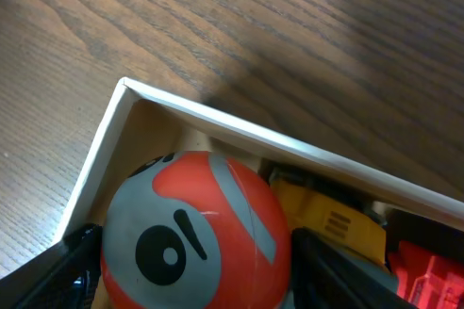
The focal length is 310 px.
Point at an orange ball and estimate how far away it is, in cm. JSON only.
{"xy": [195, 251], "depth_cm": 7.8}
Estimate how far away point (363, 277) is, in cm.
6.5
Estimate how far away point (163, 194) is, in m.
0.083
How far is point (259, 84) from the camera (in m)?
0.179
